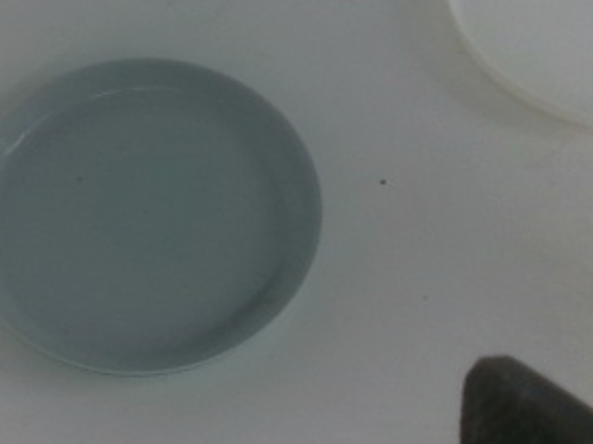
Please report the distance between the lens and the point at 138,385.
47.3 cm
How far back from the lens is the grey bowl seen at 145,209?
52.4 cm
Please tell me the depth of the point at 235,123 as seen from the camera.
55.4 cm
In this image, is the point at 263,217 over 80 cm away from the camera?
nope
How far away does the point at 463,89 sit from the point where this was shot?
58.0 cm
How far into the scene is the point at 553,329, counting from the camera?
50.4 cm
